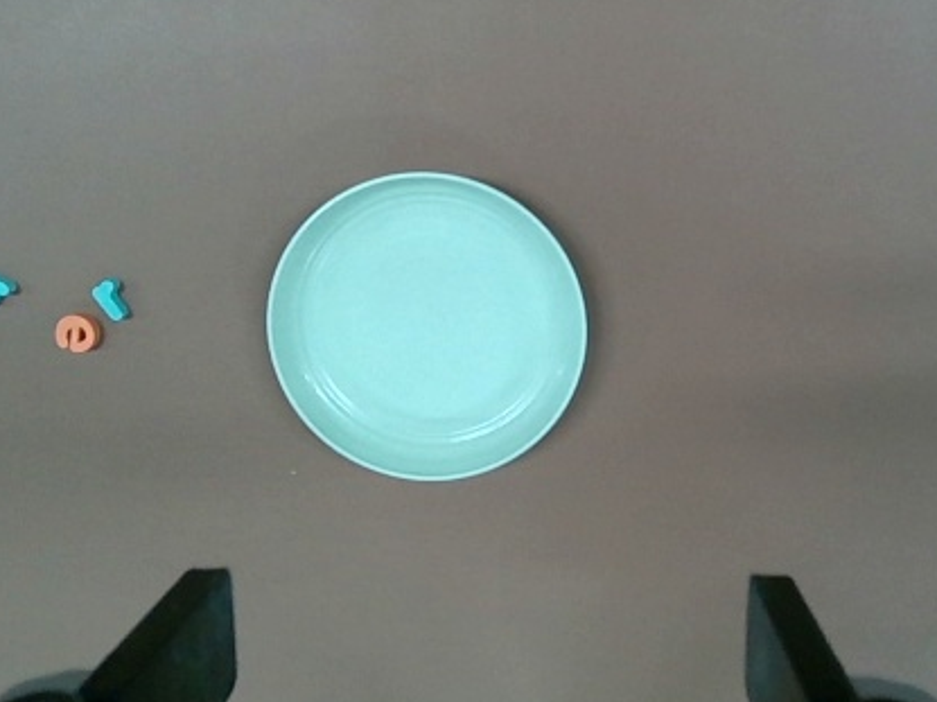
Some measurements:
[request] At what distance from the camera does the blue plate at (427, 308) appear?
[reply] 56.0cm from the camera.
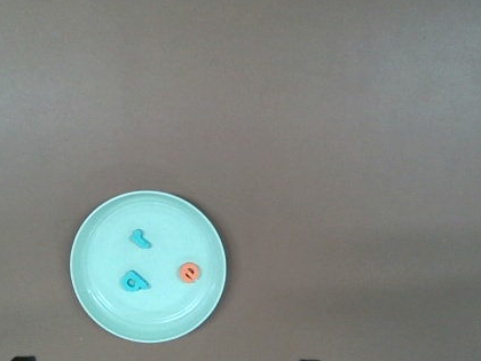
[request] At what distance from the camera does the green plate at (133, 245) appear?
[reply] 58.0cm from the camera.
